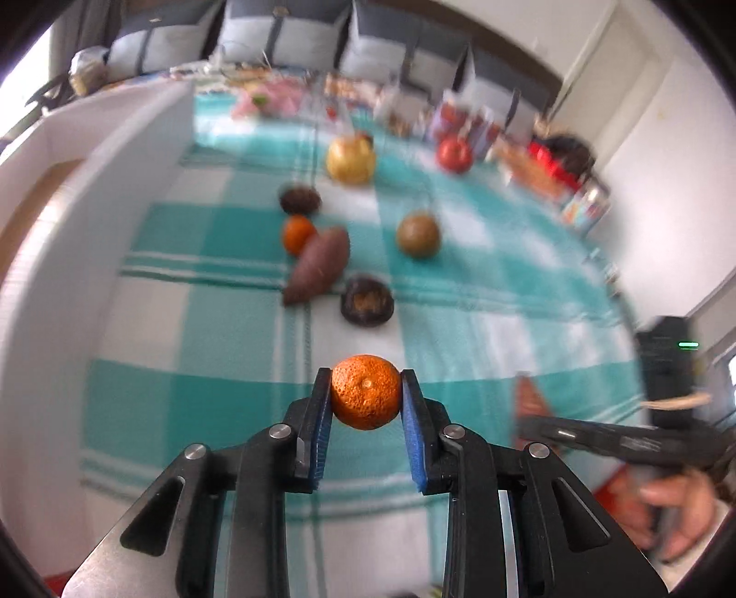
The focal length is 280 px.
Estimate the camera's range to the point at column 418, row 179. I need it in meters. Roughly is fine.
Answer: The point at column 418, row 179 sits 0.40 meters from the camera.
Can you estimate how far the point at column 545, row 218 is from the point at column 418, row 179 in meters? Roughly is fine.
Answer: Straight-line distance, the point at column 418, row 179 to the point at column 545, row 218: 0.34 meters.
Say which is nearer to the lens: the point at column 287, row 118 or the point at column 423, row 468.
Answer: Between the point at column 423, row 468 and the point at column 287, row 118, the nearer to the camera turns out to be the point at column 423, row 468.
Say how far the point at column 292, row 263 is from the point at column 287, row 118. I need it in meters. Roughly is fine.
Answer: The estimated distance from the point at column 287, row 118 to the point at column 292, row 263 is 0.32 meters.
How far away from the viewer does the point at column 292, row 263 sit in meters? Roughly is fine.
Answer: The distance between the camera and the point at column 292, row 263 comes out to 0.24 meters.
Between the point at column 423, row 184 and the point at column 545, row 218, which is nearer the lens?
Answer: Looking at the point at column 545, row 218 and the point at column 423, row 184, what sits nearer the lens is the point at column 423, row 184.
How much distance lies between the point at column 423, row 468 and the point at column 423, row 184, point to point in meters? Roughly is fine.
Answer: From the point at column 423, row 468 to the point at column 423, row 184 it is 0.40 meters.
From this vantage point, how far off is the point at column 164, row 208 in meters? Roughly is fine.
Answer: The depth of the point at column 164, row 208 is 0.23 meters.
